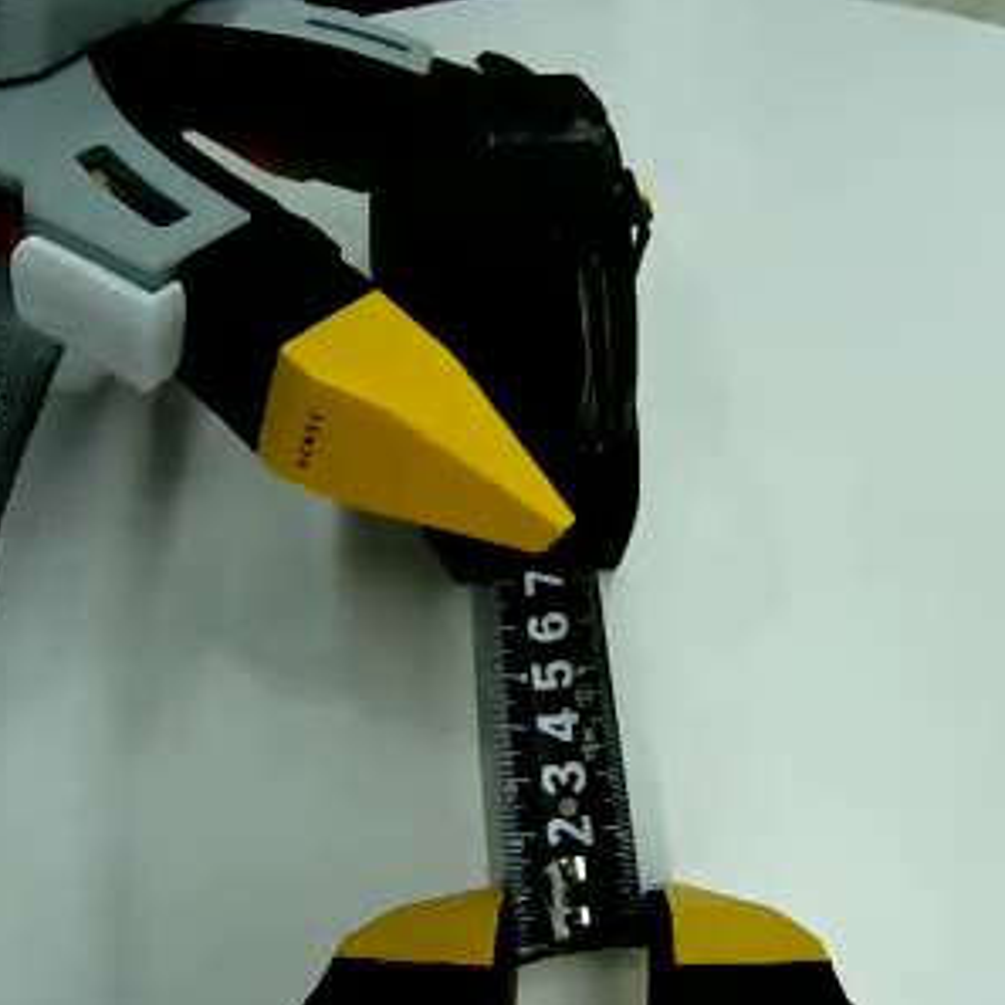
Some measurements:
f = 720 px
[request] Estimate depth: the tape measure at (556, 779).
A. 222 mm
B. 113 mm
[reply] B
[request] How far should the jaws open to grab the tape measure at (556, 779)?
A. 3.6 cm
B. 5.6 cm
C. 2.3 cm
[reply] C
